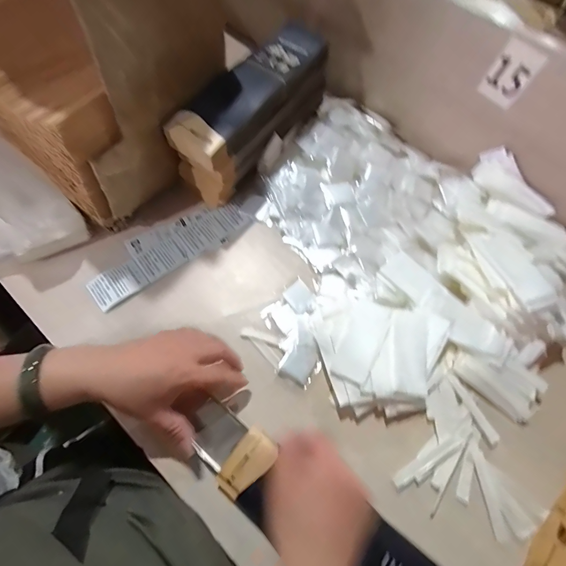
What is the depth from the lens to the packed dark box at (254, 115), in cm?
52.6
